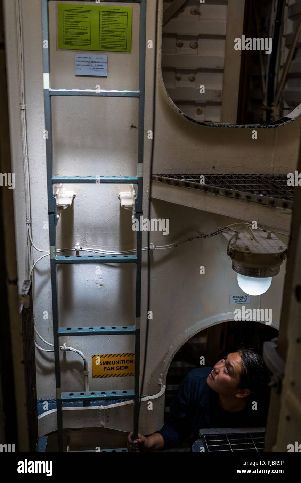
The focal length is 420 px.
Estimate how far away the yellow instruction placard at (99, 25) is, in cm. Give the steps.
Opposite edges: (57, 26), (131, 29)
True size ≈ 37.1 cm
Size in the image = √((131 − 57)² + (29 − 26)²) = 74 px
Depth = focal length × true size / size in the image = 420 × 37.1 / 74 = 210.6 cm
